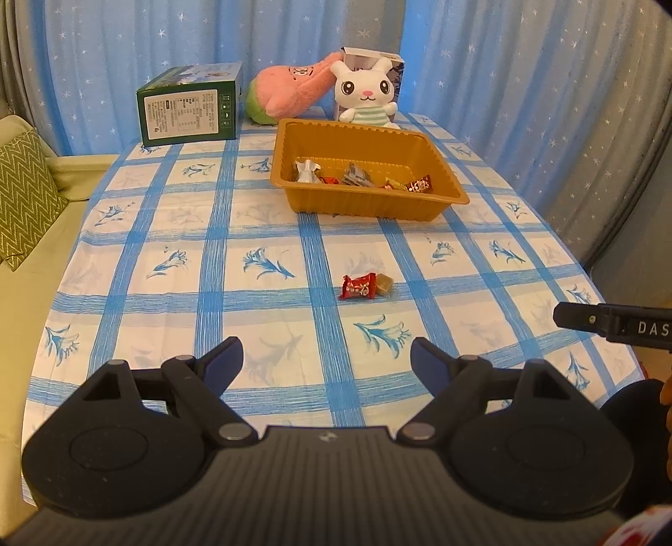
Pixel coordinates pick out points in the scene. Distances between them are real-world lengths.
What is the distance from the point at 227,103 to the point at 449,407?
2.047 feet

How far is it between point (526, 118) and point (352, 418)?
1069mm

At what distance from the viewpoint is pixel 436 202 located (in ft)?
1.367

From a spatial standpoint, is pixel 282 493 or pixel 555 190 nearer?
pixel 282 493

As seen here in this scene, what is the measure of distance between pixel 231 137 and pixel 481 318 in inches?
21.94

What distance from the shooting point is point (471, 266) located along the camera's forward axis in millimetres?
405

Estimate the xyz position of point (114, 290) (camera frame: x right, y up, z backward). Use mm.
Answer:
(-250, -29, -307)

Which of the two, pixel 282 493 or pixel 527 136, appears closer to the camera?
pixel 282 493

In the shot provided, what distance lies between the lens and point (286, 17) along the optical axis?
688 millimetres

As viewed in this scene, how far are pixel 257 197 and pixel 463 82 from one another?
0.749 metres

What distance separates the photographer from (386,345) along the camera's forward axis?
0.308 metres

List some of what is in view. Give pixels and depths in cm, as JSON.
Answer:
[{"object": "green box", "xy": [191, 111], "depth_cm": 52.2}, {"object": "red-wrapped candy", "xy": [358, 287], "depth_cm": 33.3}, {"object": "small brown candy", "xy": [384, 282], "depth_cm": 35.1}, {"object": "blue-checked tablecloth", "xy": [260, 234], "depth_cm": 40.0}, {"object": "white rabbit plush", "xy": [367, 99], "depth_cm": 56.5}, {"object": "pink plush", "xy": [290, 90], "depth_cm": 59.2}]

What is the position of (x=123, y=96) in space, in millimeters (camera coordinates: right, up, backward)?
(-743, 616, -833)

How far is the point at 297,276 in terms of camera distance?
1.180ft

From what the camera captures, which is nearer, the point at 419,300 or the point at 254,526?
the point at 254,526

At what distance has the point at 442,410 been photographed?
6.7cm

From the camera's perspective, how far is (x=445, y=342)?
0.316 meters

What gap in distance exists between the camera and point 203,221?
40.6 cm
